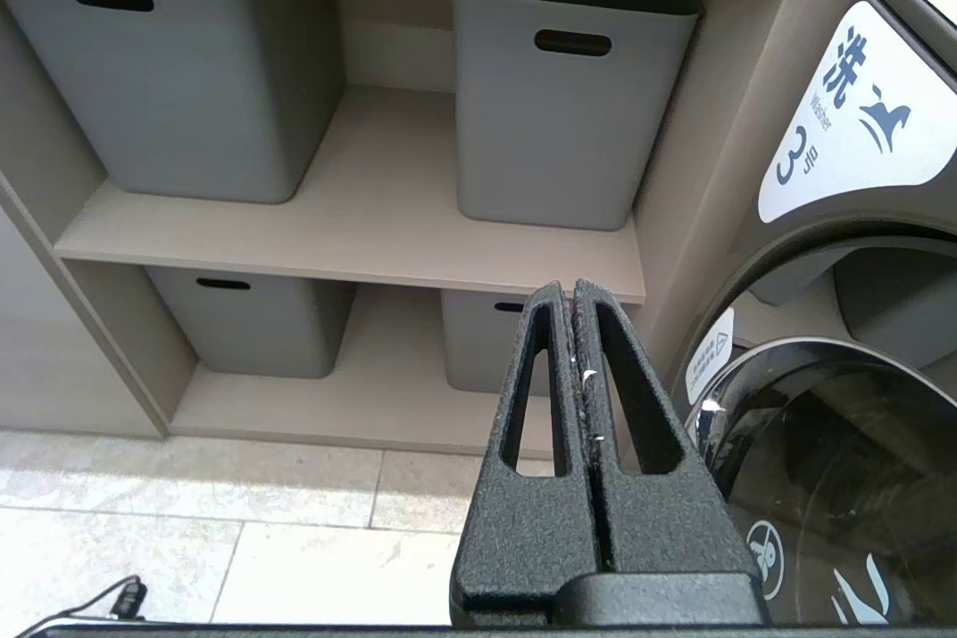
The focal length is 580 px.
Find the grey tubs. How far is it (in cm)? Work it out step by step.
Position in the image: (565, 111)
Edge pixels: (455, 113), (664, 113)
Span in the image = 664 - 455 = 209 px
True span ~ 23.6 cm
Depth = focal length * true span / span in the image = 580 * 23.6 / 209 = 65.5 cm
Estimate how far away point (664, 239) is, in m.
0.664
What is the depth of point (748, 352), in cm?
43.3
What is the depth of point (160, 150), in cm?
68.8
